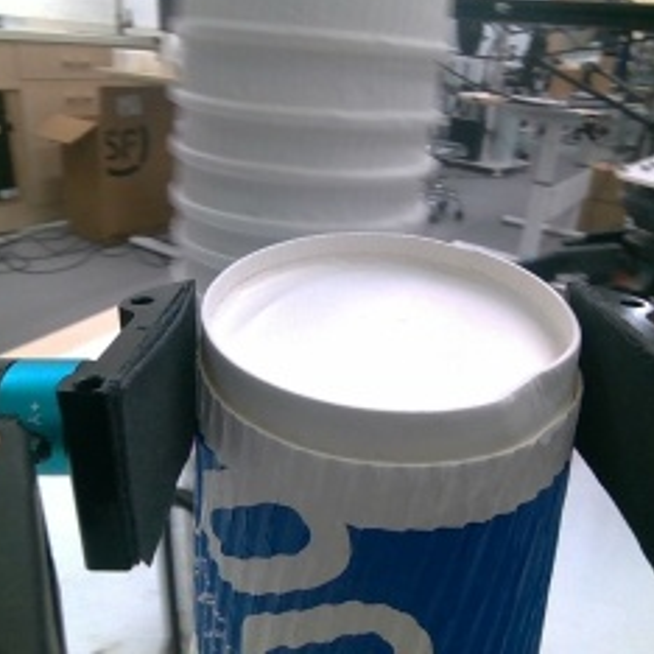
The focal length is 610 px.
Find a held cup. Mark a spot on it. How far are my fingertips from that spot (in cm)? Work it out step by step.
Where the fingertips would meet: at (376, 358), depth ≈ 11.4 cm
Held cup: at (384, 445), depth ≈ 7.0 cm
Forward = object depth - fingertip depth = 7.0 - 11.4 = -4.4 cm
Right of the fingertips ≈ -0.3 cm
Down from the fingertips ≈ 0.7 cm
Distance = √(forward² + right² + down²) = √((-4.4)² + (-0.3)² + 0.7²) = 4.5 cm
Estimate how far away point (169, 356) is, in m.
0.083
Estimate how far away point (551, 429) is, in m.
0.078
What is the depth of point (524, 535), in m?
0.078
